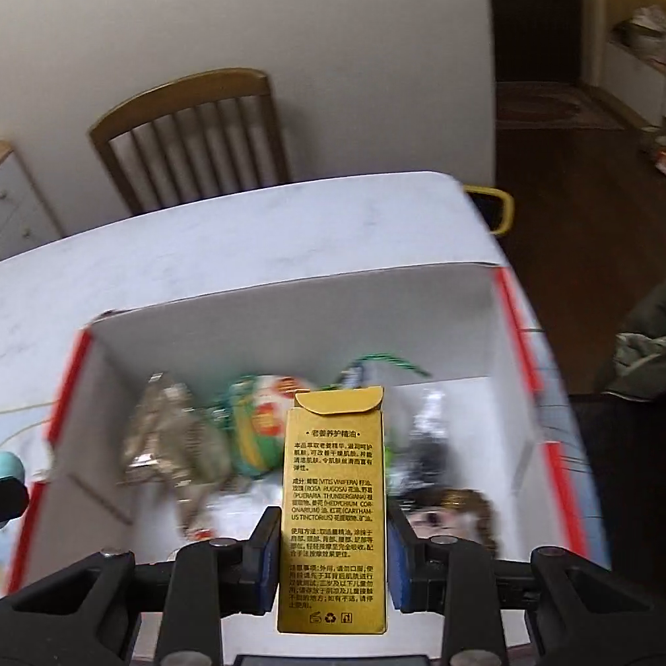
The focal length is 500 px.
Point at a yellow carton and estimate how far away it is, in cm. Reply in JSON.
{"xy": [331, 590], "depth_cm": 12.2}
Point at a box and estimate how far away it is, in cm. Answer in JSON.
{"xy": [452, 319], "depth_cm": 31.2}
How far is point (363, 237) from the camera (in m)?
0.48
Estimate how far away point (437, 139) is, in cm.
117.7
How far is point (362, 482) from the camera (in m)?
0.13
